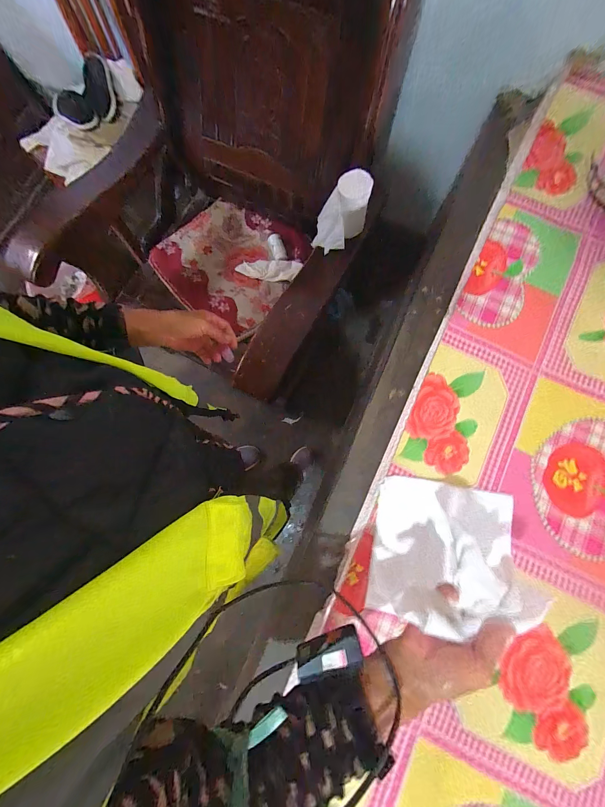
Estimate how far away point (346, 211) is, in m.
0.635
